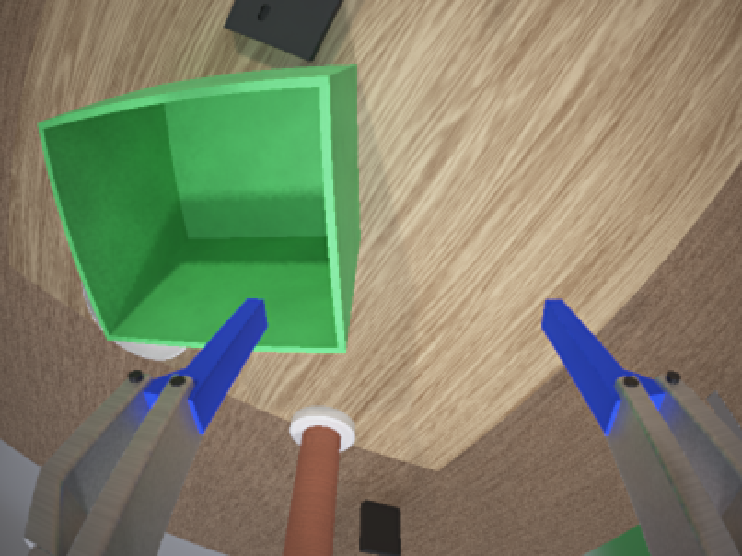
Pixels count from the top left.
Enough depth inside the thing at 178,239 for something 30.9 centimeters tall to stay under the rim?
No.
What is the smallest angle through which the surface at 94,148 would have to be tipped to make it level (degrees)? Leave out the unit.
90
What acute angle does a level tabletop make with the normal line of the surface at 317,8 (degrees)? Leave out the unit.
90
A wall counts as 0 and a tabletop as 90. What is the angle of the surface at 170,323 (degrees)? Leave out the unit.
0
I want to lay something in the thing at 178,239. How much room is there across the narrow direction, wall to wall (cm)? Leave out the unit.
15.2
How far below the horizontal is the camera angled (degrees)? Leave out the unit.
58
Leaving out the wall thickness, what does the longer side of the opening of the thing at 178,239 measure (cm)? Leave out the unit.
17.4
